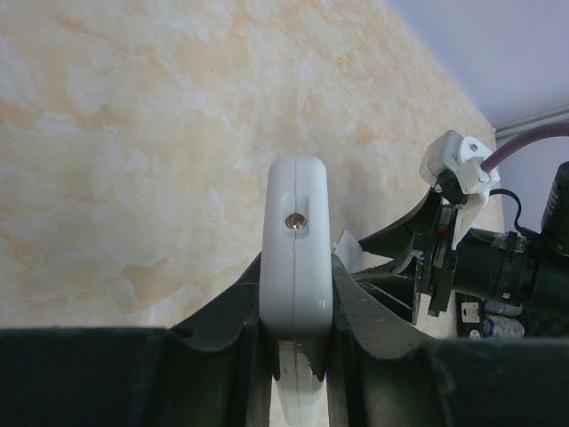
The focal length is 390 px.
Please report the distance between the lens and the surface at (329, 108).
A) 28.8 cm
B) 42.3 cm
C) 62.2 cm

B) 42.3 cm

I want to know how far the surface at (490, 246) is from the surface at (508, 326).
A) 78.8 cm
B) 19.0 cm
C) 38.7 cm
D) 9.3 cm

C) 38.7 cm

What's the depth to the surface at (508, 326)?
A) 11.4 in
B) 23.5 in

B) 23.5 in

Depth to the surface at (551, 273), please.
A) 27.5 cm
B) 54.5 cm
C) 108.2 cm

A) 27.5 cm

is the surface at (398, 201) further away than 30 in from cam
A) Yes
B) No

B) No

